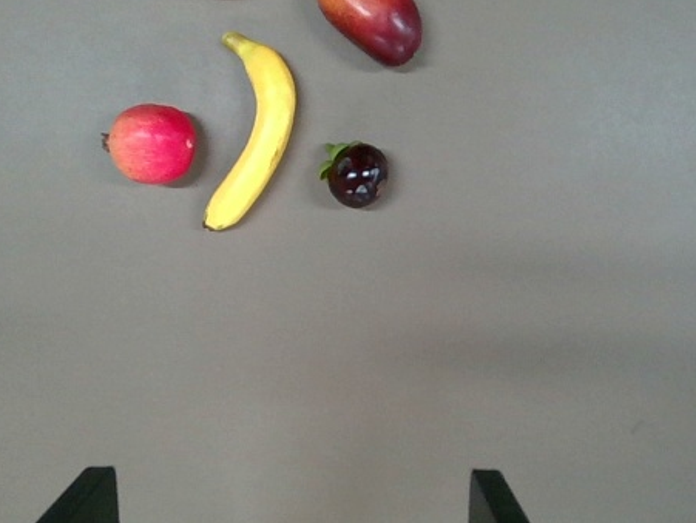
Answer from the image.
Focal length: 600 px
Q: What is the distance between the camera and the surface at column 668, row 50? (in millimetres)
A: Along the camera's viewing axis, the surface at column 668, row 50 is 587 mm out.
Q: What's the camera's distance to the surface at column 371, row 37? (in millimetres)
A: The range from the camera to the surface at column 371, row 37 is 541 mm.
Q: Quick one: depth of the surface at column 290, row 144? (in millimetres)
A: The camera's distance to the surface at column 290, row 144 comes out to 603 mm.
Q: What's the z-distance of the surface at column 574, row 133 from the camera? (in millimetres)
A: From the viewpoint of this photo, the surface at column 574, row 133 is 600 mm away.
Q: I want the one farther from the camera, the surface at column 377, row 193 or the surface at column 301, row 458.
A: Seen from the camera, of the surface at column 377, row 193 and the surface at column 301, row 458 the further one is the surface at column 301, row 458.
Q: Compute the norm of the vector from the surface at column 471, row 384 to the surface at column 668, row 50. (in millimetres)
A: The segment joining the surface at column 471, row 384 and the surface at column 668, row 50 has a length of 385 mm.
